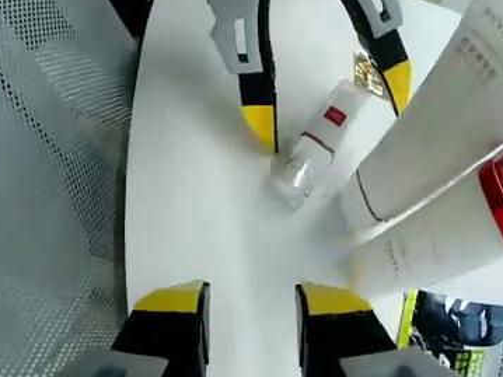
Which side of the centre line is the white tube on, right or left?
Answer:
Right
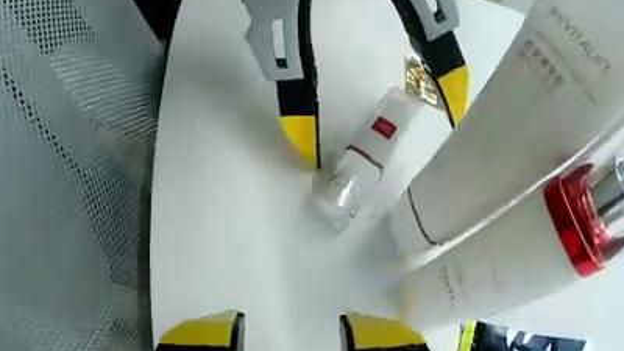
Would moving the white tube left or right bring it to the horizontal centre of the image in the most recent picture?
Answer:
Left
